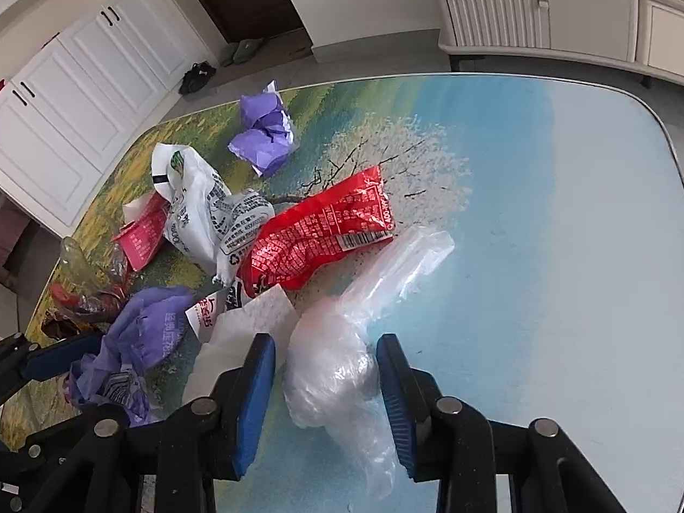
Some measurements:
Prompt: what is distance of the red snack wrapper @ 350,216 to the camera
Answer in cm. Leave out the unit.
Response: 13.5

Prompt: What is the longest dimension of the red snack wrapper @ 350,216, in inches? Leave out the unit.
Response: 2.8

